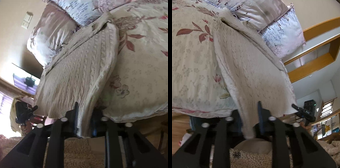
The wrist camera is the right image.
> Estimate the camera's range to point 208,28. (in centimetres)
Approximately 12.6 cm.
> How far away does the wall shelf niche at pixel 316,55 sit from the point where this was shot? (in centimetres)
Approximately 144.6 cm.
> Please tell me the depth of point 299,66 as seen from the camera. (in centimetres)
Approximately 177.0 cm.
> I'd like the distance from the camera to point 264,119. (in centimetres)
Approximately 8.1 cm.
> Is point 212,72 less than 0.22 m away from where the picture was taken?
Yes.
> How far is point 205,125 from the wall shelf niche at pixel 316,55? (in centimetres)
Approximately 221.2 cm.
